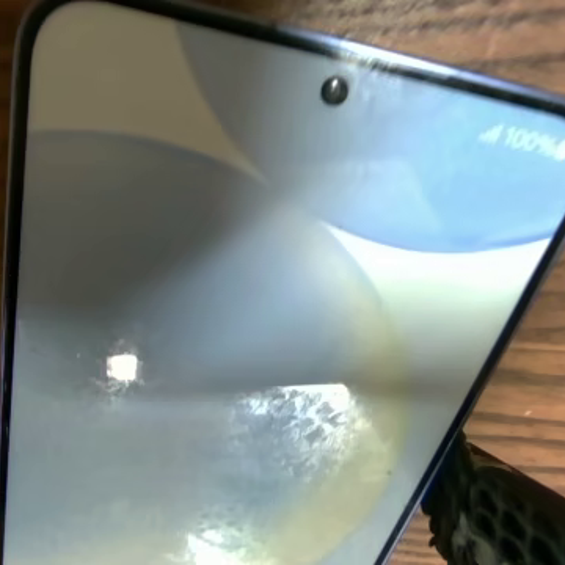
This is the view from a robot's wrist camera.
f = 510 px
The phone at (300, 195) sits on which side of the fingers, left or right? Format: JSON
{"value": "right"}
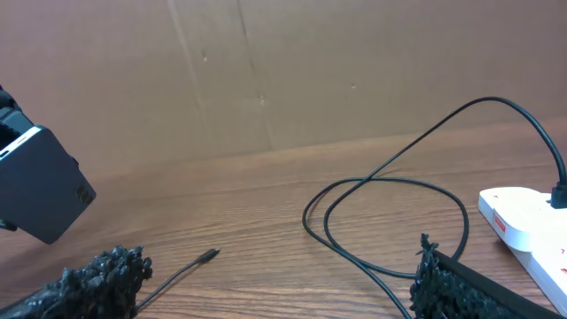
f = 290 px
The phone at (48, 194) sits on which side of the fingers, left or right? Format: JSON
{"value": "left"}
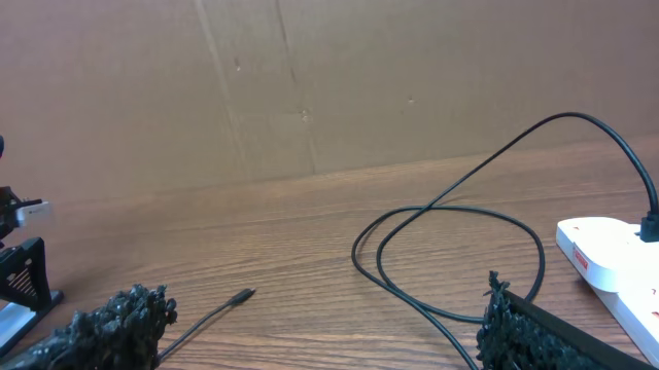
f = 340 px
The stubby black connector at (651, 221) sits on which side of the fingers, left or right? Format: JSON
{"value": "right"}
